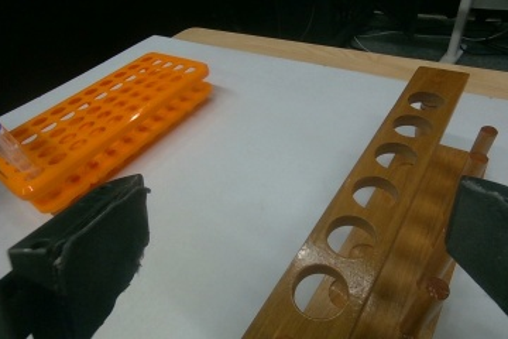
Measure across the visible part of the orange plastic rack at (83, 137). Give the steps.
Real size ≈ 24.0 cm
Edges: (10, 189), (194, 60)
Size in pixels = √((194 - 10)² + (189 - 60)²) = 225 px
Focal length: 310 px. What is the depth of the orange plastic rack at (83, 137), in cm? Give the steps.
Depth = focal length × real size / size in pixels = 310 × 24.0 / 225 = 33.1 cm
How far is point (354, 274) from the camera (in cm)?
12.7
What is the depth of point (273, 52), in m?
0.527
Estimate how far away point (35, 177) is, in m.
0.273
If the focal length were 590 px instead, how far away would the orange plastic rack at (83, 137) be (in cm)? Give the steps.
Depth = focal length × real size / size in pixels = 590 × 24.0 / 225 = 62.9 cm
